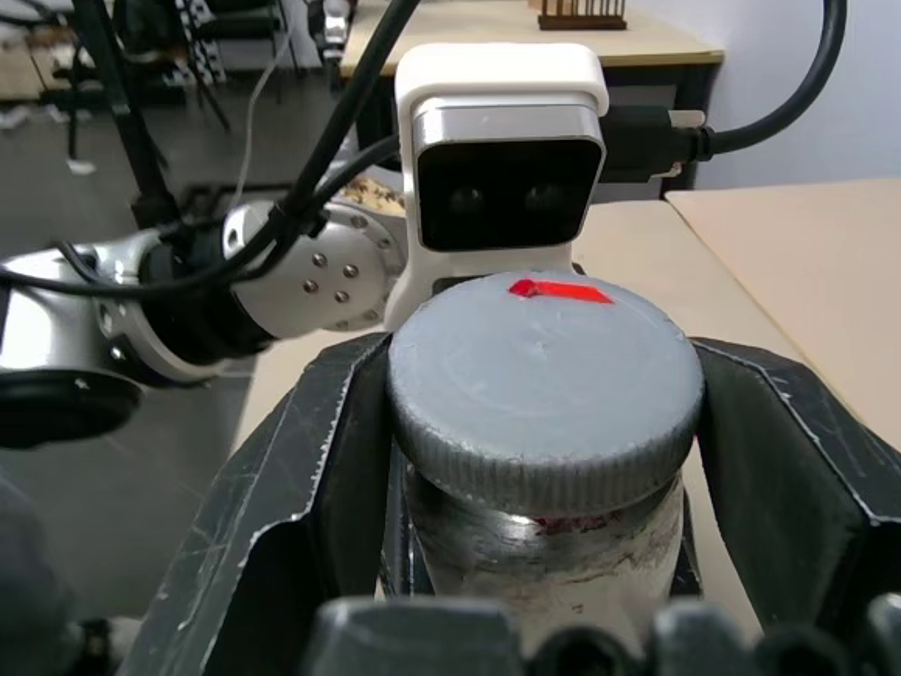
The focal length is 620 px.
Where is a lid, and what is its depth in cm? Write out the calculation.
Pixel: (547, 389)
Endpoints: (390, 393), (701, 393)
Size in the image = 701 - 390 = 311 px
Physical size ~ 4.3 cm
Depth = focal length * physical size / size in the image = 620 * 4.3 / 311 = 8.6 cm
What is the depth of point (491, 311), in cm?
10.4
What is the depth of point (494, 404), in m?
0.082
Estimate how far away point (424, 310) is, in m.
0.106
